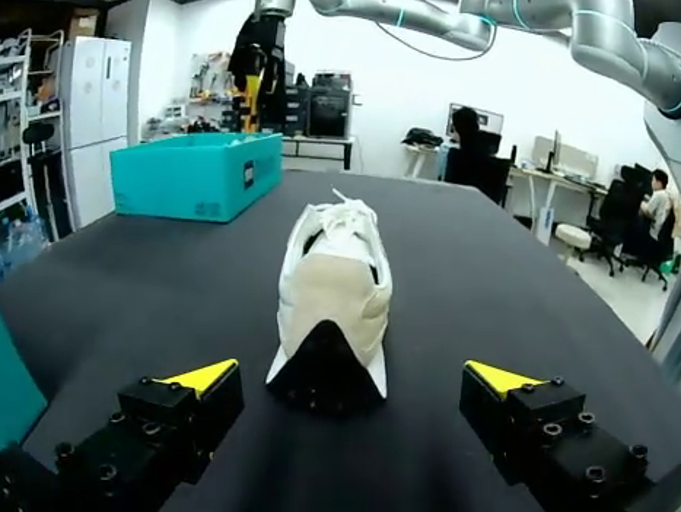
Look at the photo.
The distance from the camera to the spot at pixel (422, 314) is 33.3 cm.
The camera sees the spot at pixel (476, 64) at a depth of 255.5 cm.
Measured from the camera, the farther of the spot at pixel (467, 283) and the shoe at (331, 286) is the spot at pixel (467, 283).
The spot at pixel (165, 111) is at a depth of 294.1 cm.
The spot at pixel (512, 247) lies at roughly 54.5 cm from the camera.
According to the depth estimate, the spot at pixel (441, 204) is 77.5 cm from the camera.
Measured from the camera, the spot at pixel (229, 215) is 53.5 cm away.
